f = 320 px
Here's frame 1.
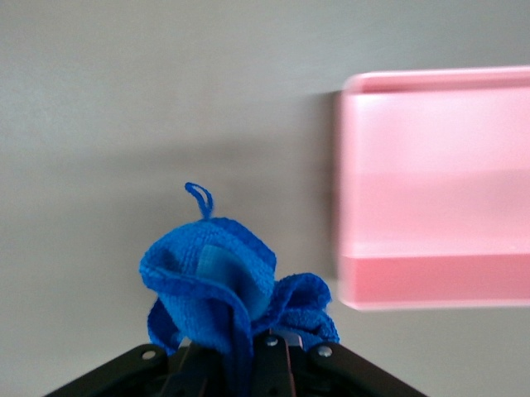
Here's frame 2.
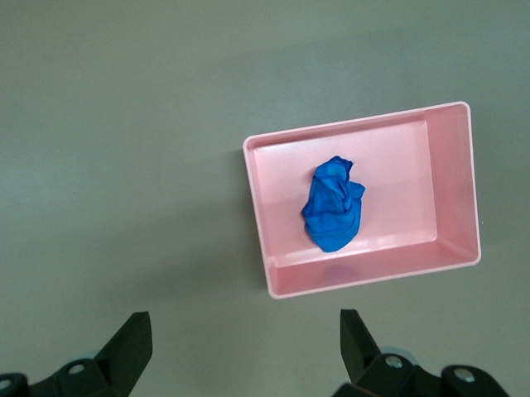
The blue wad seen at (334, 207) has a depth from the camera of 21 inches.
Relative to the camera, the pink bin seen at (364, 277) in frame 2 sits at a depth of 19 inches.
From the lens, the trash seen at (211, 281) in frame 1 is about 4 inches away.
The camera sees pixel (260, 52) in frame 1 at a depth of 14 inches.
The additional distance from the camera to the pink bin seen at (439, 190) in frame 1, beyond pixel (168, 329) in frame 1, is 10 inches.
